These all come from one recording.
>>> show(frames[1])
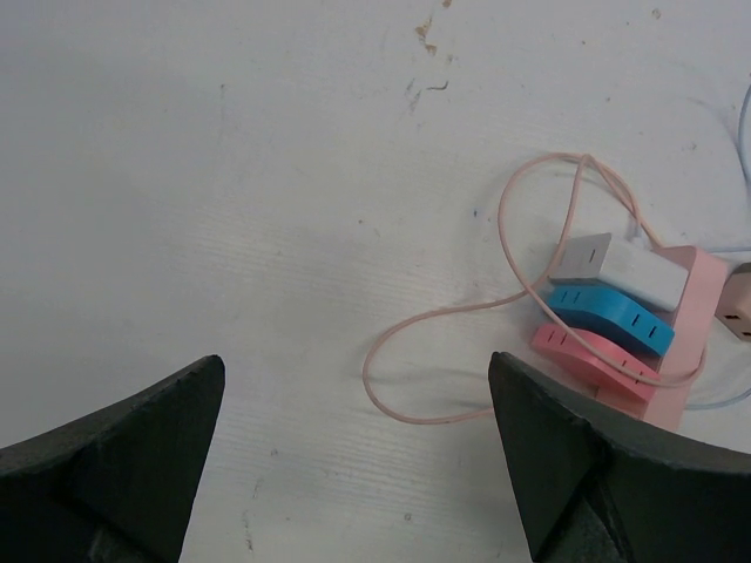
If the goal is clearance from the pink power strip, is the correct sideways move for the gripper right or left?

left

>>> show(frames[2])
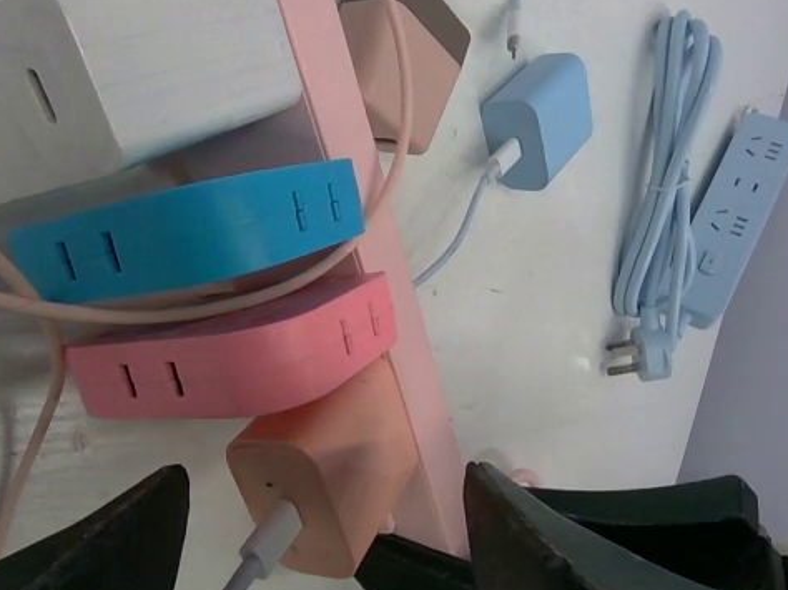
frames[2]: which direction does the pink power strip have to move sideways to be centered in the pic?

right

